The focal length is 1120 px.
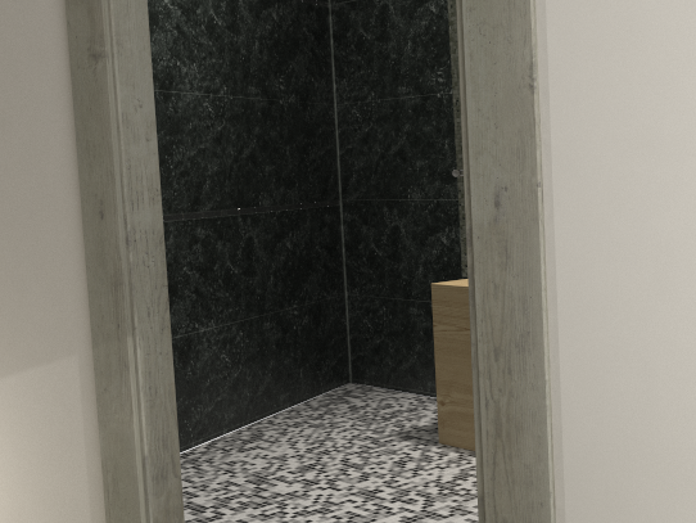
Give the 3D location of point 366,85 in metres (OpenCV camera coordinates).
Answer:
(0.11, -0.98, 6.36)

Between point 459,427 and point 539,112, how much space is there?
2.70m

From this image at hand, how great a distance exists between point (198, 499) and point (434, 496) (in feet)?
3.05

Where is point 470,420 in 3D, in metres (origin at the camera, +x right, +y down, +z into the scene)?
(0.53, 0.70, 4.90)

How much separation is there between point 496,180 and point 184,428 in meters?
3.12

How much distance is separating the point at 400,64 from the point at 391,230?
0.91m

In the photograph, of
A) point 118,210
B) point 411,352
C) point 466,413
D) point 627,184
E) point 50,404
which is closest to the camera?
point 627,184

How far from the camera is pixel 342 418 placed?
228 inches

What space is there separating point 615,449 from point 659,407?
0.14 metres

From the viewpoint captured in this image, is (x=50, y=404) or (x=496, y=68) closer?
(x=496, y=68)

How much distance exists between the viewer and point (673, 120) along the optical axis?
2.35 m

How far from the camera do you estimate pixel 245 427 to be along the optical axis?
18.9 ft

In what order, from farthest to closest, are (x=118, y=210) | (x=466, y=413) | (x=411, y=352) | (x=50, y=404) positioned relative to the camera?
(x=411, y=352) → (x=466, y=413) → (x=50, y=404) → (x=118, y=210)

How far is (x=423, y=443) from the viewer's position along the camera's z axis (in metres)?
5.12

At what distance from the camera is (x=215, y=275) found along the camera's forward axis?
557cm

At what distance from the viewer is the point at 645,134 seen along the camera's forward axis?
7.81 ft

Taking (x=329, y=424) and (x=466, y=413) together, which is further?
(x=329, y=424)

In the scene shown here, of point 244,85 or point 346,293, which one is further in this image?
point 346,293

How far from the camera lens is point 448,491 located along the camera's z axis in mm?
4327

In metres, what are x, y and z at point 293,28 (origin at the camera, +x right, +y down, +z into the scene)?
(-0.28, -1.25, 6.22)

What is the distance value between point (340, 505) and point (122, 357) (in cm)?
126

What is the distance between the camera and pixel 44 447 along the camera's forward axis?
12.0 feet

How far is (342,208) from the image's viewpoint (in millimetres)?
6657
